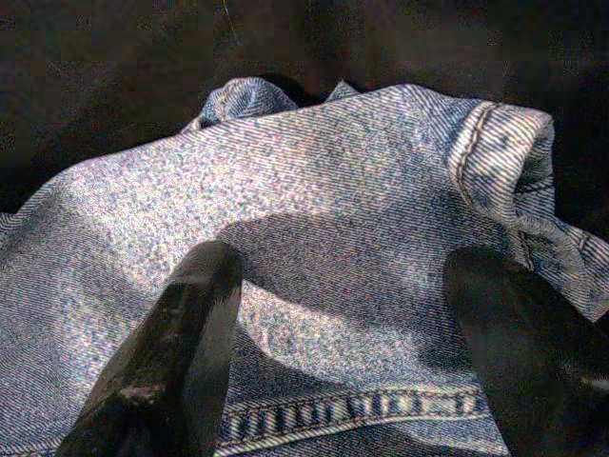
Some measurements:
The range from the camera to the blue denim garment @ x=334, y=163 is 0.10 m.
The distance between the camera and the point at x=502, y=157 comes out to 0.09 m.
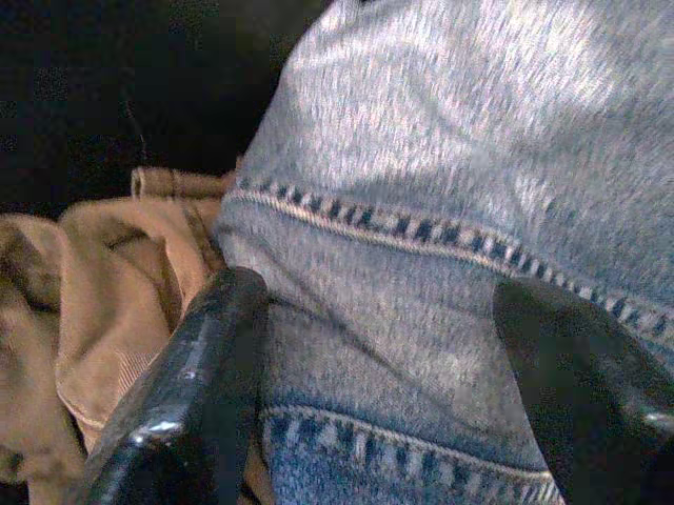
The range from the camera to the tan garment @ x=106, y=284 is 0.11 m.
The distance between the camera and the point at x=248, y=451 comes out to 0.08 m.
